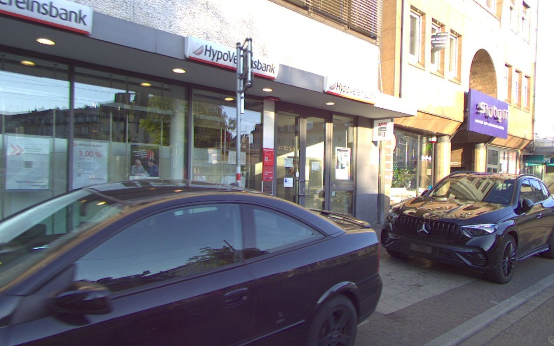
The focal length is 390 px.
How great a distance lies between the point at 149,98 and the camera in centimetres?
926

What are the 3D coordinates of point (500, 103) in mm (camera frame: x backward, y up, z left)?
(-16269, 2767, -9193)

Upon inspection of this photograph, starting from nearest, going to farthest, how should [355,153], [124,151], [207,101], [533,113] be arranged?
1. [124,151]
2. [207,101]
3. [355,153]
4. [533,113]

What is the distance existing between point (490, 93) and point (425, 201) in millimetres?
11532

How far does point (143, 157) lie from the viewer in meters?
7.49

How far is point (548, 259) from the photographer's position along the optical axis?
7.48m

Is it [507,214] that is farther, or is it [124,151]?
[124,151]

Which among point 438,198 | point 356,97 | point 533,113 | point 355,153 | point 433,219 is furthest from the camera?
point 533,113

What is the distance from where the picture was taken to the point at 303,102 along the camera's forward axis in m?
9.65

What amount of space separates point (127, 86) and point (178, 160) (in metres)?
1.64

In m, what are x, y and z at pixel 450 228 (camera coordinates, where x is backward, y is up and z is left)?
(-5.80, -0.80, -2.58)

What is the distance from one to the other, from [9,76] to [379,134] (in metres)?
9.13

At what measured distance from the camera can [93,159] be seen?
22.4ft

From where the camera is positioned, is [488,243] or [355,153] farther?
[355,153]

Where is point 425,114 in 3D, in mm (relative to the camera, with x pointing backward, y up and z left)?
(-13027, 1878, -4936)

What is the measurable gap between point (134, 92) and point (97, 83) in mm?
927

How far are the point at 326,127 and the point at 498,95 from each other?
33.1 ft

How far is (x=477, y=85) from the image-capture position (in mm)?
17645

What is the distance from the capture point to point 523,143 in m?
20.2

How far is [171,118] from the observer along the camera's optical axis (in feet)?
25.1

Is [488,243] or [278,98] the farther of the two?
[278,98]

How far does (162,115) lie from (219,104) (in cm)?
248

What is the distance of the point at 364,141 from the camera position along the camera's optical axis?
37.1ft
